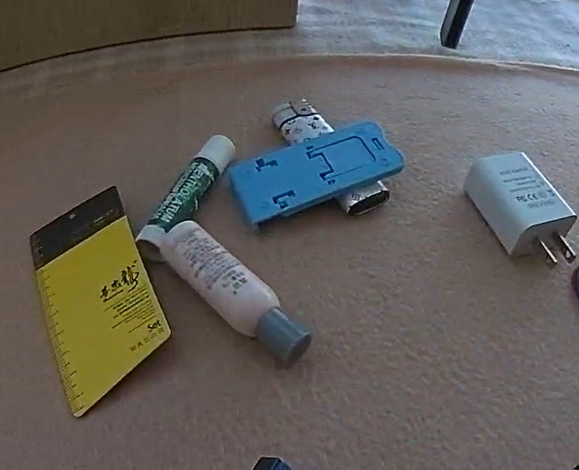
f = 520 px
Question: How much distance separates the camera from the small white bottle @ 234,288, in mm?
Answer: Around 191 millimetres

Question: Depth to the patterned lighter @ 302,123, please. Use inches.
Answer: Around 10.5 inches

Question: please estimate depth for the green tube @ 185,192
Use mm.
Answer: Around 228 millimetres

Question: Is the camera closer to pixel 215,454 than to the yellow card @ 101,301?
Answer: Yes

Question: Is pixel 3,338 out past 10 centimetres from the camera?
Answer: Yes

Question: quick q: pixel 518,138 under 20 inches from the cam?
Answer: Yes

